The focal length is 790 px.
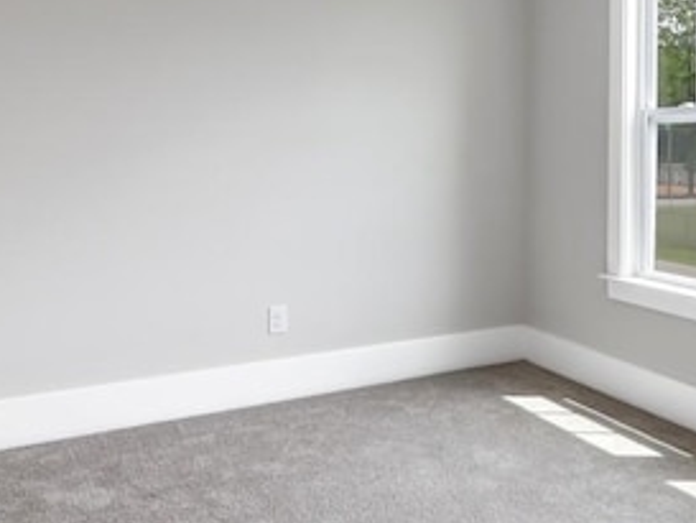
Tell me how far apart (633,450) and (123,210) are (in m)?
2.34

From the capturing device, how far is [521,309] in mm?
4495

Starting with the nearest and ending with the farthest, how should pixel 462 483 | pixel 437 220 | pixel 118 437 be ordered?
pixel 462 483, pixel 118 437, pixel 437 220

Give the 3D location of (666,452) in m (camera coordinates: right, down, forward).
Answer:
(1.27, 0.75, 3.10)

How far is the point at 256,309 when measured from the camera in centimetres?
387

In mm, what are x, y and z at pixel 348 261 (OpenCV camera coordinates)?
(19, -13, 4042)

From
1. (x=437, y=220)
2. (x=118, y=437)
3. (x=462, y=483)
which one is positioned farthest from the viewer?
(x=437, y=220)

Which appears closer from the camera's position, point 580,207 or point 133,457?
point 133,457

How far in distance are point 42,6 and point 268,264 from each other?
4.80 feet

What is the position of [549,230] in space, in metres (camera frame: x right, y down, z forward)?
(1.12, -0.17, 4.27)

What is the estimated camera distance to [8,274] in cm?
344

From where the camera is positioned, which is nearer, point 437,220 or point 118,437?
point 118,437

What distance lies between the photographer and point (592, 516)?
8.65ft

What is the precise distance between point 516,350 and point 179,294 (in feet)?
6.16

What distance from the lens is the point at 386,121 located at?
13.2ft

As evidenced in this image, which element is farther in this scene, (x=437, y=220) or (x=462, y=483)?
(x=437, y=220)

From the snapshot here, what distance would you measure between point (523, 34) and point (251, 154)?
67.4 inches

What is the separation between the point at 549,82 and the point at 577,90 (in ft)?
0.80

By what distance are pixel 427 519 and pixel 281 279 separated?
1530 millimetres

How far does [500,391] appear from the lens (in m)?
3.95

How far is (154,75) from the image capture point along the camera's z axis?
354 centimetres

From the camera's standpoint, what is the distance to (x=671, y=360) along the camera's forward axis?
11.3ft

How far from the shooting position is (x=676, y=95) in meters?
3.47
